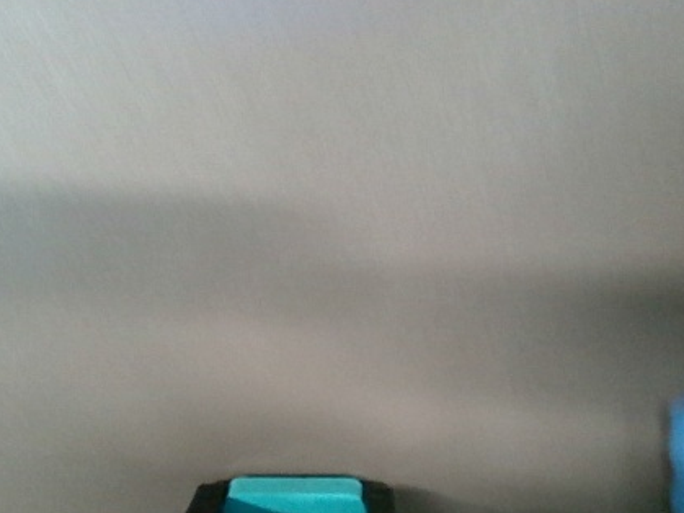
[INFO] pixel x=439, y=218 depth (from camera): 14.8 cm
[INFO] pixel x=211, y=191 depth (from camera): 14.6 cm
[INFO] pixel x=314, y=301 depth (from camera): 15.0 cm
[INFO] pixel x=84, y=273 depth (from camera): 14.8 cm
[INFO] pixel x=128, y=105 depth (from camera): 14.4 cm
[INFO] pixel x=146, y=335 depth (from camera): 15.0 cm
